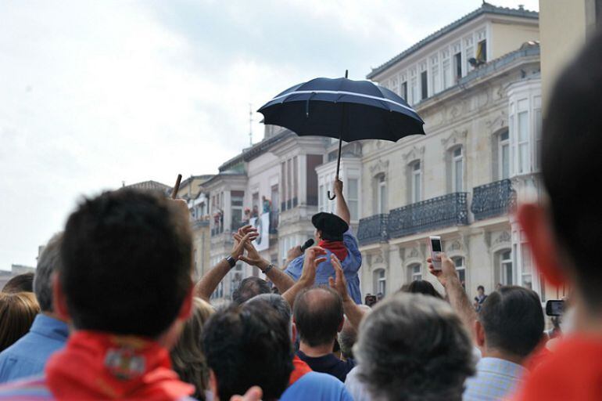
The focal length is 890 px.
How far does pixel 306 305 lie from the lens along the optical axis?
4.92m

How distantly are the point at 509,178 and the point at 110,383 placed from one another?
2862 centimetres

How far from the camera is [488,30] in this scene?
1276 inches

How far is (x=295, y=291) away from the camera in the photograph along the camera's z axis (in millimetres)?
6086

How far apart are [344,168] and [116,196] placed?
37.7 meters

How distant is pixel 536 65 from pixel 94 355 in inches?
1123

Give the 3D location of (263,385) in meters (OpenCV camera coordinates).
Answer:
(-0.14, 0.70, 3.36)

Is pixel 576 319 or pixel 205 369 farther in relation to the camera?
pixel 205 369

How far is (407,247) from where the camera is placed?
35344 millimetres

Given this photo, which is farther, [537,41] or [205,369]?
[537,41]

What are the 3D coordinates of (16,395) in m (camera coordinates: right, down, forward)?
(-0.58, 0.40, 1.83)

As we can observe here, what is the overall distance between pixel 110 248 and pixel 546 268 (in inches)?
37.6

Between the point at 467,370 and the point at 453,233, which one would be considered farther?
the point at 453,233

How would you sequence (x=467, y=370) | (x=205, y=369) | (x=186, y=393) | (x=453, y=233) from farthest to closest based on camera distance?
1. (x=453, y=233)
2. (x=205, y=369)
3. (x=467, y=370)
4. (x=186, y=393)

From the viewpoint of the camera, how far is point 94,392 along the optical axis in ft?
5.69

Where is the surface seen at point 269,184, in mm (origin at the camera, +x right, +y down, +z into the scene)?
(-1920, -972, 53812)

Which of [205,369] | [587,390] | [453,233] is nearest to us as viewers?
[587,390]

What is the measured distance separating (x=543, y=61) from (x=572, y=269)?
450 inches

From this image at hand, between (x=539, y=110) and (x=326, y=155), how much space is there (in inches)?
783

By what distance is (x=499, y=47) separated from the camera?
32.2 metres

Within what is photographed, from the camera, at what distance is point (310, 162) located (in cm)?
4762

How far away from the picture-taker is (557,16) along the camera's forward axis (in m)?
11.6

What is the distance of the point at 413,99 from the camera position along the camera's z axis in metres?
36.5
